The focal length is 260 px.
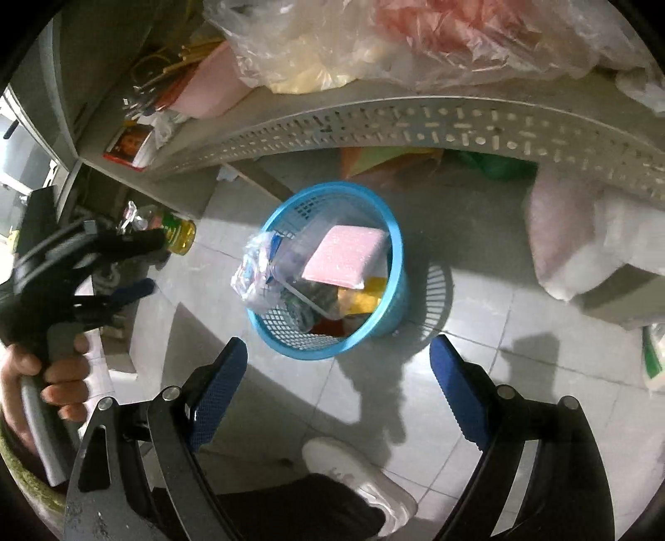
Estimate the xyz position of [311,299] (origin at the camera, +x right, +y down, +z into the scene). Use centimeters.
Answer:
(-3.8, 4.0, 36.2)

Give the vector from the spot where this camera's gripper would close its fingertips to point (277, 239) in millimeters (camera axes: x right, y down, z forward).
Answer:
(-95, -85, 255)

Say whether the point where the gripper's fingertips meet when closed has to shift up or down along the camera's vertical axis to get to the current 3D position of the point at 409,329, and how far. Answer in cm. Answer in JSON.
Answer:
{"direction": "down", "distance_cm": 7.1}

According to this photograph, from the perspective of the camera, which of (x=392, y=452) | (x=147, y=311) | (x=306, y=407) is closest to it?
(x=392, y=452)

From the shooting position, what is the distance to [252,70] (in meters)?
0.202

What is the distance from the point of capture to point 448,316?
0.421m

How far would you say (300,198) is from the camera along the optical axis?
386 millimetres

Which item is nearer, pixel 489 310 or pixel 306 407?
pixel 489 310

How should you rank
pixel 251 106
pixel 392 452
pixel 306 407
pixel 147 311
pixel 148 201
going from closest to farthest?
pixel 251 106 → pixel 392 452 → pixel 306 407 → pixel 148 201 → pixel 147 311

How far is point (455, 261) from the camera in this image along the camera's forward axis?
44.0cm

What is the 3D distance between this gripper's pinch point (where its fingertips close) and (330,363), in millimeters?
410

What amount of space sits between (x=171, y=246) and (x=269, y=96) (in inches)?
39.44

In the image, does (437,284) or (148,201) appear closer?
(437,284)

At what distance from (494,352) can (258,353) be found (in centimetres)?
54.5

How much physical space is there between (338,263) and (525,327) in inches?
13.48

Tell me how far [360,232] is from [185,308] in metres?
0.887

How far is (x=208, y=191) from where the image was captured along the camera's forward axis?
103.2 centimetres

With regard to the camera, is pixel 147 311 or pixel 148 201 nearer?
pixel 148 201

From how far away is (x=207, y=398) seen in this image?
7.2 centimetres

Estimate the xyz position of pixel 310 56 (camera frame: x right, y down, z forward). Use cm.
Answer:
(-2.5, -19.4, 17.0)

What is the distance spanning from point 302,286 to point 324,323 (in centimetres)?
6.5

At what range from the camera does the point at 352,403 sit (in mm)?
458

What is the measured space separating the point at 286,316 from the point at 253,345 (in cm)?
33.4

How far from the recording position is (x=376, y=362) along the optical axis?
1.514 ft

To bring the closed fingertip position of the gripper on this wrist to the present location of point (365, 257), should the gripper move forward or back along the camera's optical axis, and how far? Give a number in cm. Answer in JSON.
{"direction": "forward", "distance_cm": 16.7}

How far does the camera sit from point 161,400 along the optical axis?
2.38 inches

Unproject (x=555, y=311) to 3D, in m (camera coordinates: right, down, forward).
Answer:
(0.380, 0.070, 0.322)
